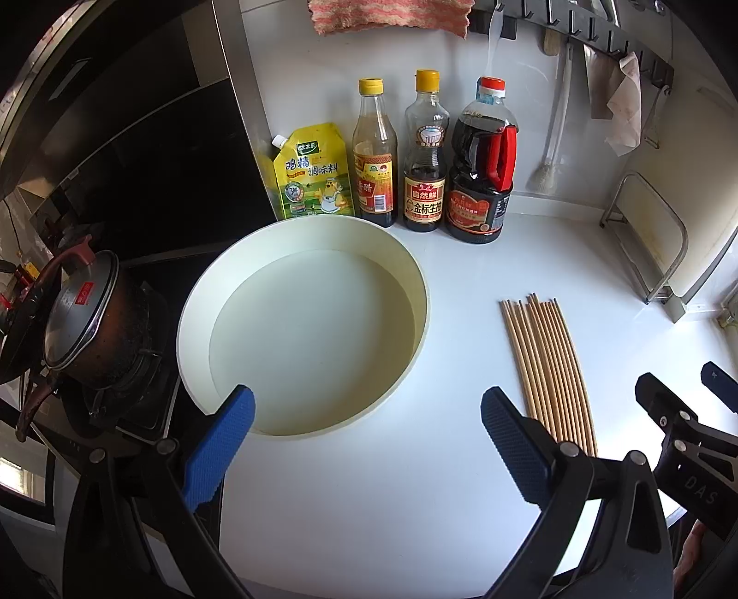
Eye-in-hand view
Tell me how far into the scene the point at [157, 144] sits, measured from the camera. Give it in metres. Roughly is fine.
Approx. 0.29 m.
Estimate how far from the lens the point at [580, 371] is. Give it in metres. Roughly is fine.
Approx. 0.28 m.
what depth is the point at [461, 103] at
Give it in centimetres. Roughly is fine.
Approx. 32 cm.
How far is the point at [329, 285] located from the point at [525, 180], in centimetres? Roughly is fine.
Approx. 40 cm.
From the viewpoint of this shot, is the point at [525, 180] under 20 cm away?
No.
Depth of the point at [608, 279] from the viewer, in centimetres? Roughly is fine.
Approx. 36 cm.
